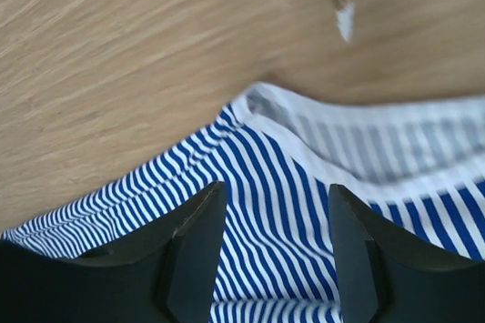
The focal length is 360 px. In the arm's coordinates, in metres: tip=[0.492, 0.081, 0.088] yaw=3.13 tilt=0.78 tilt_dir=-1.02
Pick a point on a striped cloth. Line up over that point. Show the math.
Striped cloth: at (471, 173)
Going straight down, the gripper lands at: (331, 152)
Offset right in the picture ≈ 0.074 m
Offset up in the picture ≈ -0.001 m
Picture right, in the arm's axes = (cos(yaw), sin(yaw)) = (cos(3.13), sin(3.13)) = (-1.000, 0.012)
Picture up, in the arm's axes = (-sin(yaw), cos(yaw)) = (-0.012, -1.000)
Move = offset right × picture right + offset up × picture up = 0.074 × (-1.000, 0.012) + (-0.001) × (-0.012, -1.000) = (-0.074, 0.002) m
Target = tip + move = (0.492, 0.081) + (-0.074, 0.002) = (0.418, 0.083) m
Length of the move = √((-0.074)² + 0.002²) = 0.074 m
Lined up before moving (within 0.02 m)? 0.074 ≥ 0.02, so no
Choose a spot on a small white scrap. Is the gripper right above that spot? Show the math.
Small white scrap: at (344, 5)
Going straight down, the gripper lands at: (331, 152)
Offset right in the picture ≈ 0.004 m
Offset up in the picture ≈ 0.080 m
Picture right, in the arm's axes = (cos(yaw), sin(yaw)) = (cos(3.13), sin(3.13)) = (-1.000, 0.012)
Picture up, in the arm's axes = (-sin(yaw), cos(yaw)) = (-0.012, -1.000)
Move = offset right × picture right + offset up × picture up = 0.004 × (-1.000, 0.012) + 0.080 × (-0.012, -1.000) = (-0.005, -0.080) m
Target = tip + move = (0.492, 0.081) + (-0.005, -0.080) = (0.487, 0.001) m
Length of the move = √((-0.005)² + (-0.080)²) = 0.080 m
Lined up (within 0.02 m)? 0.080 ≥ 0.02, so no
